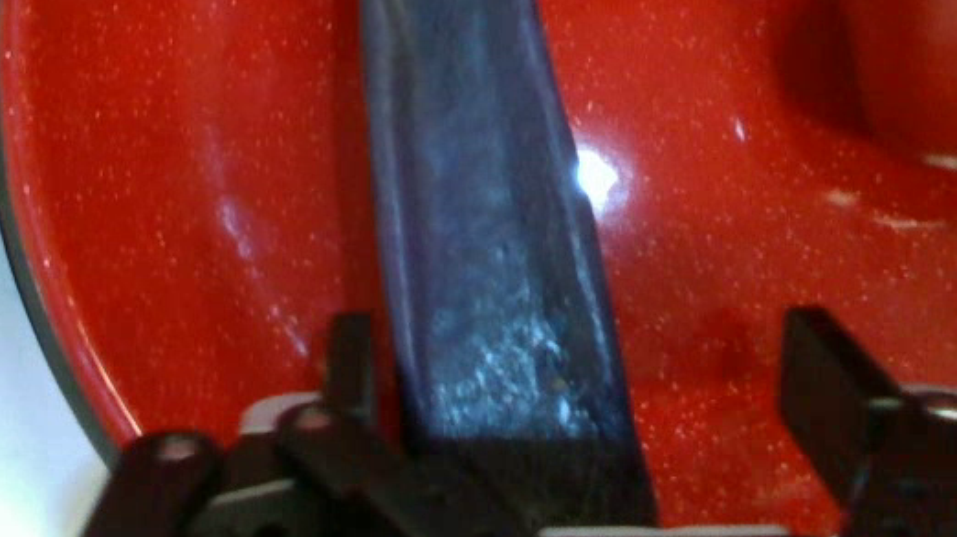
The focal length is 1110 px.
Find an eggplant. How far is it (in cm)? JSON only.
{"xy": [503, 325], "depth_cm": 18.9}
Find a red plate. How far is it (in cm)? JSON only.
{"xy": [180, 171], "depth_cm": 21.6}
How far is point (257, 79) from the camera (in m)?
0.223
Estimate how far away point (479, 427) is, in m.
0.186
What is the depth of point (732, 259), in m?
0.218
